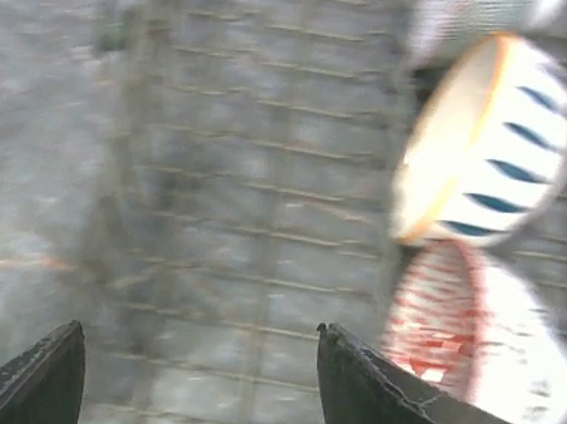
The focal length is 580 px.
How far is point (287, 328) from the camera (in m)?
0.34
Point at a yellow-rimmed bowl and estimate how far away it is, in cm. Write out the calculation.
Pixel: (493, 145)
Opposite edges: (432, 238), (553, 58)
Size in pixels = √((553 − 432)² + (238 − 58)²) = 217 px
Physical size ≈ 9.3 cm
Distance from the camera = focal length × physical size / size in pixels = 580 × 9.3 / 217 = 24.9 cm
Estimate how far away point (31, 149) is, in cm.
37.0
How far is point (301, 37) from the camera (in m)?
0.39
